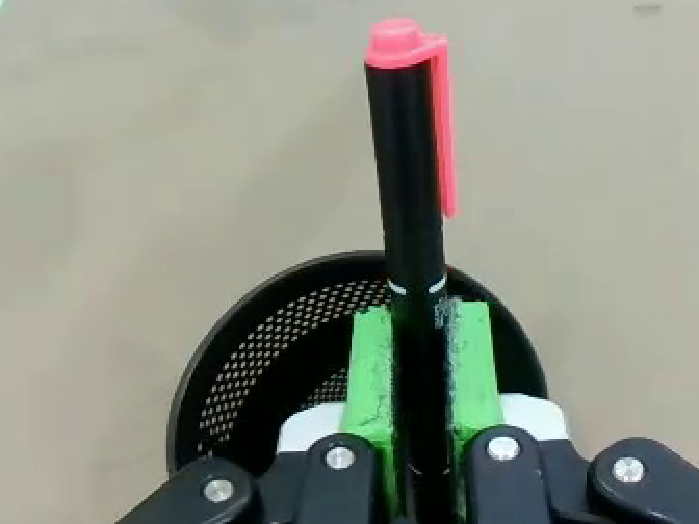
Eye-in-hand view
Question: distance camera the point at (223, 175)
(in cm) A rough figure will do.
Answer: 33 centimetres, roughly.

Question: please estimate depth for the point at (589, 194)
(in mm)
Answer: Roughly 270 millimetres from the viewpoint.

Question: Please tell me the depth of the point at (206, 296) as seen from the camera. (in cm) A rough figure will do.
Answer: About 30 centimetres.

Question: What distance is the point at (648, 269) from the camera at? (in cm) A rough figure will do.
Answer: I'd say 25 centimetres.

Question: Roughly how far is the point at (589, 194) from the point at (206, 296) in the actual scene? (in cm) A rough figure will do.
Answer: Approximately 15 centimetres.

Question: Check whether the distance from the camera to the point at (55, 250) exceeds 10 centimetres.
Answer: yes

